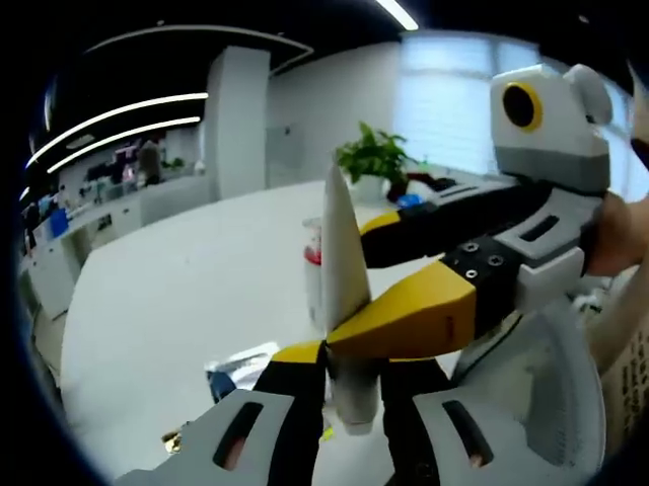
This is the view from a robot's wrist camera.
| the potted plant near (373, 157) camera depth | 94 cm |
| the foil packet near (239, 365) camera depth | 24 cm |
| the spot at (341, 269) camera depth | 8 cm |
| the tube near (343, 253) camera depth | 8 cm |
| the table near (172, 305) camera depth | 31 cm |
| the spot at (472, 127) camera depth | 160 cm |
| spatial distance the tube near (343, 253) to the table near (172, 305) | 43 cm |
